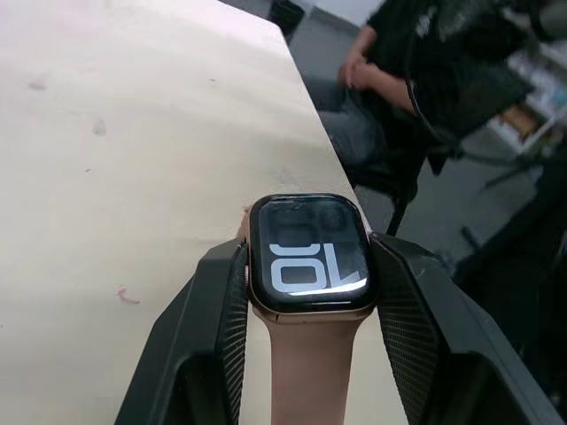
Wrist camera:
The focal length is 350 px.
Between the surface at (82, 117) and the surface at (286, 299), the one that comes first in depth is the surface at (286, 299).
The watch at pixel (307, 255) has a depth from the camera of 3.6 inches.
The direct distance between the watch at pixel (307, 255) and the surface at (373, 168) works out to 35.0 inches.
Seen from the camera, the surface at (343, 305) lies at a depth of 3.3 inches.
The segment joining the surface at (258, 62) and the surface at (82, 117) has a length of 9.8 inches.
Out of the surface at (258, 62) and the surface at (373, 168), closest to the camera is the surface at (258, 62).
